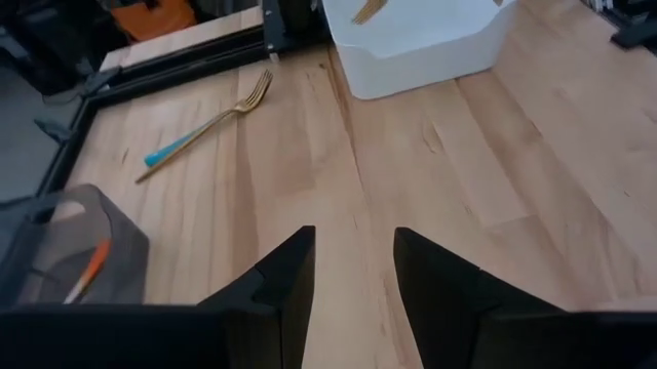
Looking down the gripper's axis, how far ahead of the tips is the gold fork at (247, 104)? 14.5 in.
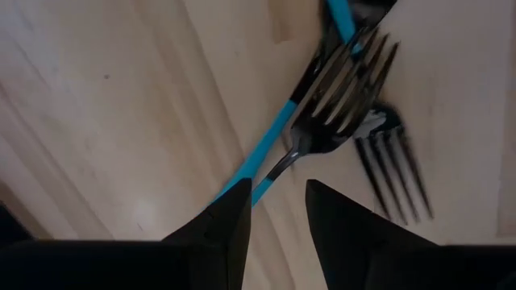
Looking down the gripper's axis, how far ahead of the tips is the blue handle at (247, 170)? 0.9 in.
